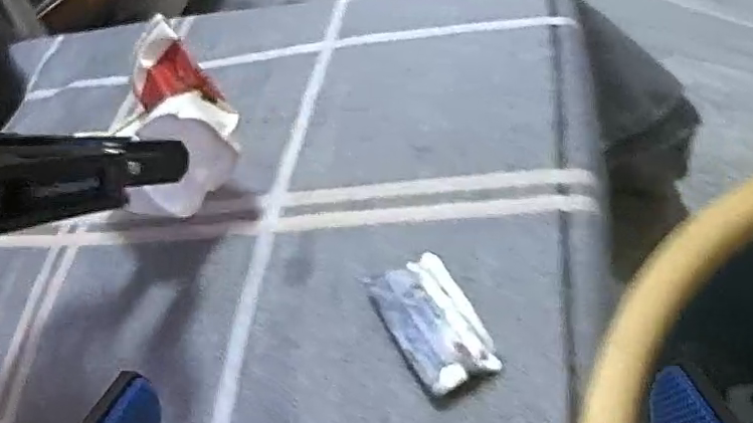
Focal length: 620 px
[request] How wide does the hand have to open to take the small foil wrapper at (425, 310)? (in centimeters)
[reply] approximately 3.2 centimeters
[request] Could you estimate how far the crushed red-white paper cup is from the camera? (in centimeters)
[reply] approximately 25.7 centimeters
